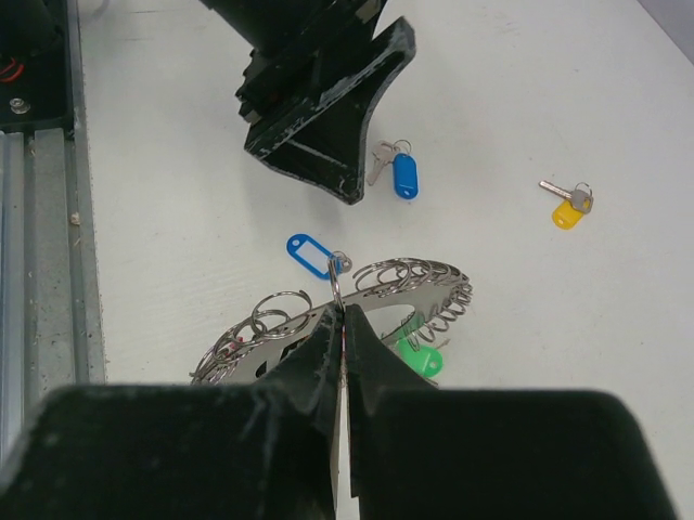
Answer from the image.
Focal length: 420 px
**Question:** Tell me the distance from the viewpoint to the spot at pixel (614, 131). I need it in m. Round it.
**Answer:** 0.45 meters

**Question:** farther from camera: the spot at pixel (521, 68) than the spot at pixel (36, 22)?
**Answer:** Yes

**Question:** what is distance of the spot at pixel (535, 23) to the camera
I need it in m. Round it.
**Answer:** 0.52 meters

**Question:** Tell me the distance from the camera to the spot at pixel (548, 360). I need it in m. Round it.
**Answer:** 0.33 meters

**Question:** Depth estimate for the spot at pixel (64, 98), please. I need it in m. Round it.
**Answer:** 0.36 meters

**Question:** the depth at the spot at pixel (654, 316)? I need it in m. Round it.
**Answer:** 0.36 meters

